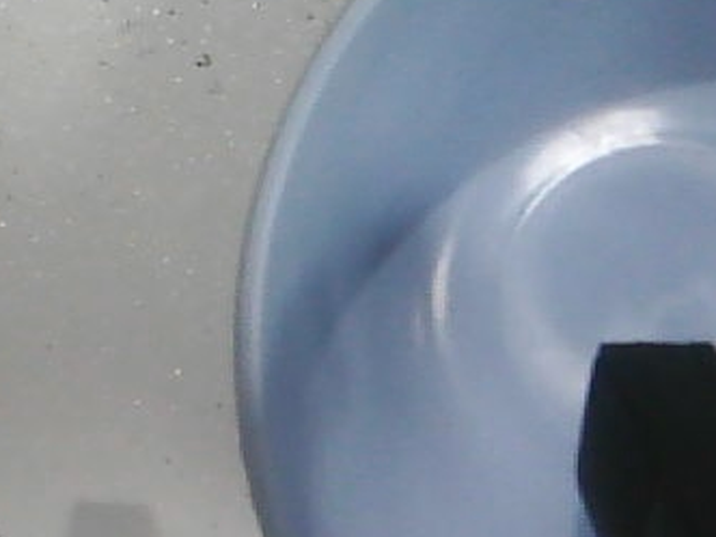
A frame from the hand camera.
(1) Check whether the distance from the camera to pixel (193, 89) is below 30 cm. Reply YES or NO.
Solution: YES
(2) Check whether the distance from the camera to pixel (529, 492) is below 8.5 cm. Reply YES or NO.
Solution: NO
(3) Check whether the distance from the camera to pixel (710, 303) is below 10 cm. Reply YES or NO.
Solution: NO
(4) Check whether the distance from the camera to pixel (563, 52) is below 10 cm. Reply YES or NO.
Solution: NO
(5) Check whether the distance from the camera to pixel (665, 147) is below 11 cm. Reply YES or NO.
Solution: NO
